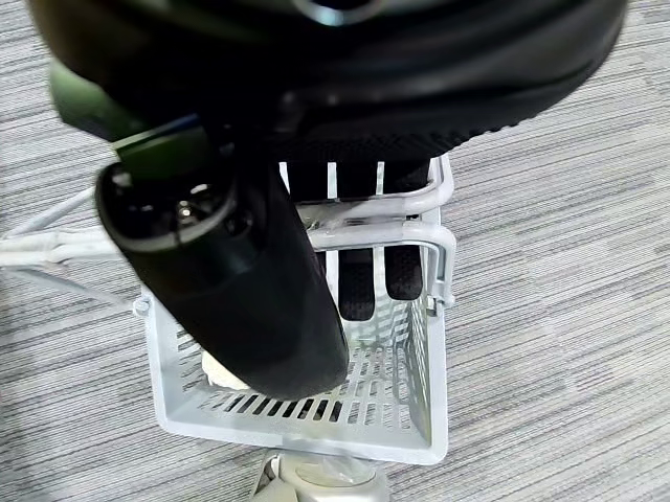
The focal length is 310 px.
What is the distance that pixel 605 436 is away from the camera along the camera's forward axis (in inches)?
22.46

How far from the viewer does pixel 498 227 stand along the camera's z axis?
0.62m

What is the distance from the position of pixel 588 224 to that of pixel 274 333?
0.79 metres

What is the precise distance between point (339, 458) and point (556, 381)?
1.646 feet

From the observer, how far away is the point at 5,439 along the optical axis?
0.50 meters

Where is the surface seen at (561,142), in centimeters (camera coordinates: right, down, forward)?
(47.9, -24.5, 66.4)

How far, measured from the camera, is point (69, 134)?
58.8cm

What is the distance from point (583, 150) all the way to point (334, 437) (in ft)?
2.48

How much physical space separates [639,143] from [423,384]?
0.78 m

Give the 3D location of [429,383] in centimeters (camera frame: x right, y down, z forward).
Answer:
(8.5, 11.0, 28.0)

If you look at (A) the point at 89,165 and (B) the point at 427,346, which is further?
(A) the point at 89,165

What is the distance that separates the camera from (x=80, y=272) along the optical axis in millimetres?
552

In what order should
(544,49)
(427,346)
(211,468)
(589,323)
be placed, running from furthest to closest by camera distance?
(589,323) > (211,468) > (427,346) > (544,49)

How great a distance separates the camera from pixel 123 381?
20.84 inches

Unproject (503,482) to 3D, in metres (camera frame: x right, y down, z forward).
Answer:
(0.294, 0.389, 0.545)

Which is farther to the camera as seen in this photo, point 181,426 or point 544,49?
point 181,426

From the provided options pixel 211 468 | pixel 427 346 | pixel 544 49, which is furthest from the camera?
pixel 211 468

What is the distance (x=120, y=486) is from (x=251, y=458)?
0.689 ft

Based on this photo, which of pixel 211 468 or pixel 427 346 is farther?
pixel 211 468

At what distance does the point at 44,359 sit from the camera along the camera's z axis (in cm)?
52.4

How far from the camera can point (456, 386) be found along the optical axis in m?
0.57

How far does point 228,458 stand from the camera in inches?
20.53

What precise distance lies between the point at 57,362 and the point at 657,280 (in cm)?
113.0
